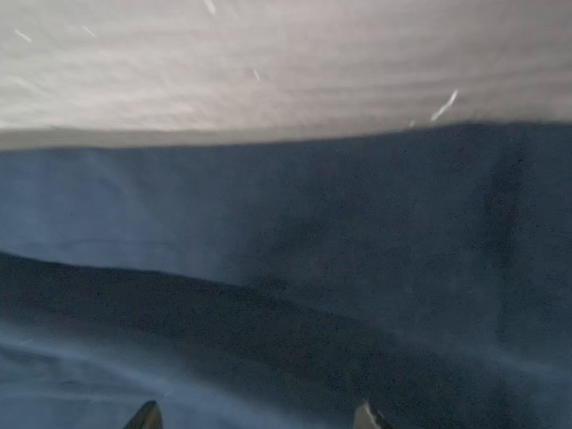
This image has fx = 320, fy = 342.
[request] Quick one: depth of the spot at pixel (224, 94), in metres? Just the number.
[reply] 0.136
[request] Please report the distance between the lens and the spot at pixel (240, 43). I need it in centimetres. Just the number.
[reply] 13.4
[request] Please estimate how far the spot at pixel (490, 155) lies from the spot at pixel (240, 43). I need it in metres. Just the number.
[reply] 0.106
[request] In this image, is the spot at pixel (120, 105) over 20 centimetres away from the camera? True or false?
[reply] False
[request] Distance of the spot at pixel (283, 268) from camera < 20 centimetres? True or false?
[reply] True
